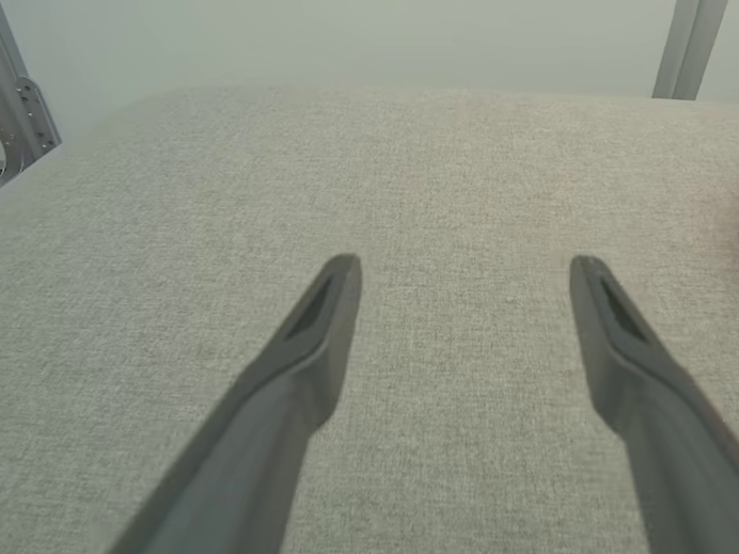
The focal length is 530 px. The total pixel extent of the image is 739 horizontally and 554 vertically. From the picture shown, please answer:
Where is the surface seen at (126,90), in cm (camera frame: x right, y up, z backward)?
(-34.1, 26.5, -77.9)

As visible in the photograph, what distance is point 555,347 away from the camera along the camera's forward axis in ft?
0.676

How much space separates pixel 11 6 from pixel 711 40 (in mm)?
919

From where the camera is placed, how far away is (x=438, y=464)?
179 millimetres

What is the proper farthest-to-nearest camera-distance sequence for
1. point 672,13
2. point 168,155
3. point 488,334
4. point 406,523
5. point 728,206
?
point 672,13 > point 168,155 > point 728,206 > point 488,334 > point 406,523

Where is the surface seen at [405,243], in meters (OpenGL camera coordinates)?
(0.018, 0.016, -0.258)

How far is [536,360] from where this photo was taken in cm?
20.2

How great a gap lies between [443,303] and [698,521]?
170mm

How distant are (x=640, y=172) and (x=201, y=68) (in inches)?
25.07

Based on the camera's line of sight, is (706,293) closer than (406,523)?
No

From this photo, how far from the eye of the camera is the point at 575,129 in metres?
0.349

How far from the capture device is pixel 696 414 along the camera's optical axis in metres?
0.068

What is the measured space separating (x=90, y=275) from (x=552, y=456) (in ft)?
0.711

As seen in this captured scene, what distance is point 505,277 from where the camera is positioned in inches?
9.32

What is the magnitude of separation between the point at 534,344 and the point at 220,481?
16.3 centimetres

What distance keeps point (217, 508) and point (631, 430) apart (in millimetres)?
58

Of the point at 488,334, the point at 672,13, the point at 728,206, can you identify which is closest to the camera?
the point at 488,334

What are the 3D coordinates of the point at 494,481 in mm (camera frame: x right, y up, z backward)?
(42, -68, -173)

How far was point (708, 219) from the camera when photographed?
25.8cm

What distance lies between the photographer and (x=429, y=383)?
0.200m

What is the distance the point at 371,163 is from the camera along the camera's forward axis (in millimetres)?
318

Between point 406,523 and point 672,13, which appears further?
point 672,13

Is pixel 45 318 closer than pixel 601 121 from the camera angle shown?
Yes
